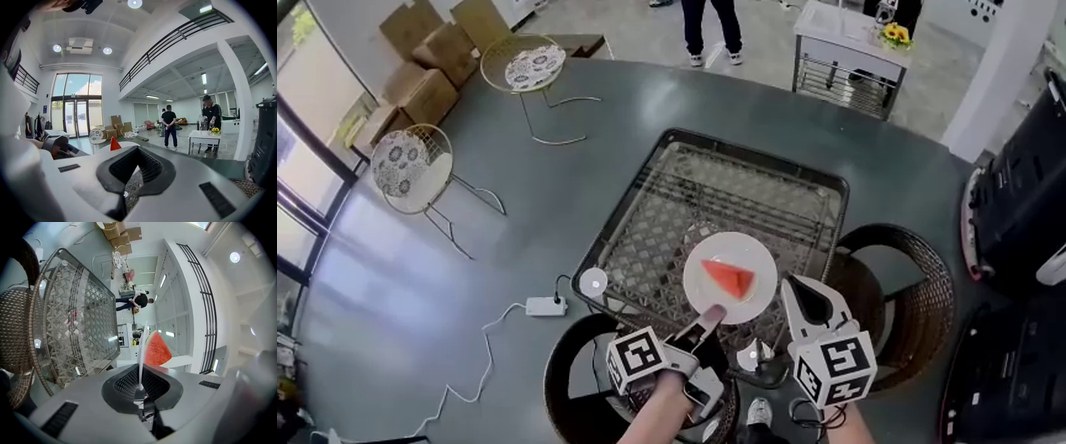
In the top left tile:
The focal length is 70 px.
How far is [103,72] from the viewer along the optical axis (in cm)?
359.0

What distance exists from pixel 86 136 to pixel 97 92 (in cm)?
265.7

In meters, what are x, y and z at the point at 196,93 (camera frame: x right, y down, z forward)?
(4.242, -1.441, 3.771)

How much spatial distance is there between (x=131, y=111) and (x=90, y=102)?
2.71m

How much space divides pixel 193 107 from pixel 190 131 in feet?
7.26

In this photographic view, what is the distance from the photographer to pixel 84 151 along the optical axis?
1.68 metres

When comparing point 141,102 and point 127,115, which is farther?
point 141,102

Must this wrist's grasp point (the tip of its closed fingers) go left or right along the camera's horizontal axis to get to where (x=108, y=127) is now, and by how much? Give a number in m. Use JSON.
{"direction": "left", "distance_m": 1.533}

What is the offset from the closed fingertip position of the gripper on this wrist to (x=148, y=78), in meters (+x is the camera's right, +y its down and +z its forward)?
(0.317, -1.174, 1.814)

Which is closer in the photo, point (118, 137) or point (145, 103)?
point (118, 137)

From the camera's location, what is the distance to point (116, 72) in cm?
405.3

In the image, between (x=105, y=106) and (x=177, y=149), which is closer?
(x=177, y=149)

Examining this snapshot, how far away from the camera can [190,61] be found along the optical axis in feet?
4.21

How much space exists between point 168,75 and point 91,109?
422.8 cm

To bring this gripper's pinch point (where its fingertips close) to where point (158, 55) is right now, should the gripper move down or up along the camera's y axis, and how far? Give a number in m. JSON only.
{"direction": "up", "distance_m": 1.933}

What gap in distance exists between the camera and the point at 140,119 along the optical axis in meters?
4.92

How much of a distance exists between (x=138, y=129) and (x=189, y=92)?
4.39 m

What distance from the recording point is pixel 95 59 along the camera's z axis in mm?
2956

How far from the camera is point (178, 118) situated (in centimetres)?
502.0

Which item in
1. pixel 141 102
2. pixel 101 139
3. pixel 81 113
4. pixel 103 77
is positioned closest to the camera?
pixel 101 139

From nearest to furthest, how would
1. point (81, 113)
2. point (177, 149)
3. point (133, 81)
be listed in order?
1. point (177, 149)
2. point (133, 81)
3. point (81, 113)

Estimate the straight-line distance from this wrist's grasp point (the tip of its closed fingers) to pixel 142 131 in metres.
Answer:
4.70

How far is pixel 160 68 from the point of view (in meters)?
1.50

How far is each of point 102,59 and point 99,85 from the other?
1.73 m

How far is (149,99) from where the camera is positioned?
5.42 meters

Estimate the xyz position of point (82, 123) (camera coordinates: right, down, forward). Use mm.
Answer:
(-3192, 556, 2999)

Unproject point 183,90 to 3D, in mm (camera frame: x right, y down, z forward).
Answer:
(2734, -1397, 3463)
